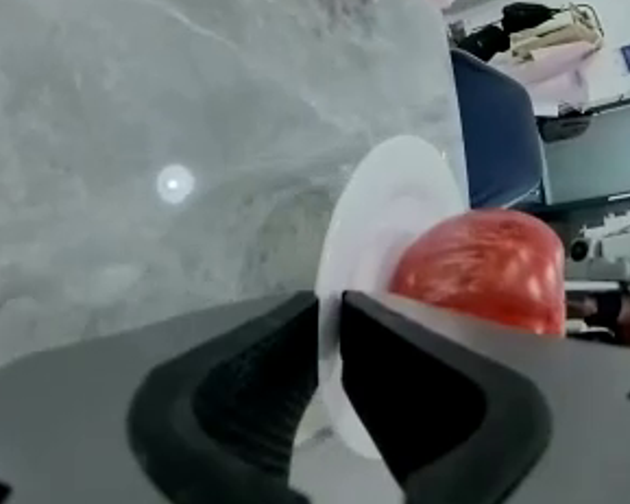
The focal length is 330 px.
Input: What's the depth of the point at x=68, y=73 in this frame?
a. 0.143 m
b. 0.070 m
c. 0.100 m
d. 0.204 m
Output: c
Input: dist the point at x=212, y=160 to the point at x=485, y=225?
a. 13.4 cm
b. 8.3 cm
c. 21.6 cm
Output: a
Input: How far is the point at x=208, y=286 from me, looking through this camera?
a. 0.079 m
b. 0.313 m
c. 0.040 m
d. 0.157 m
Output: d
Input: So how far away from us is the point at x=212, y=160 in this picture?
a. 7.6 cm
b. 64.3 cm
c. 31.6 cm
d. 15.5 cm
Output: d
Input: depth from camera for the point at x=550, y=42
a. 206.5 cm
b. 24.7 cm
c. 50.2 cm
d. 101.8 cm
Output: a
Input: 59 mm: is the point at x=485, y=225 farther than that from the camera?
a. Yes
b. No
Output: a
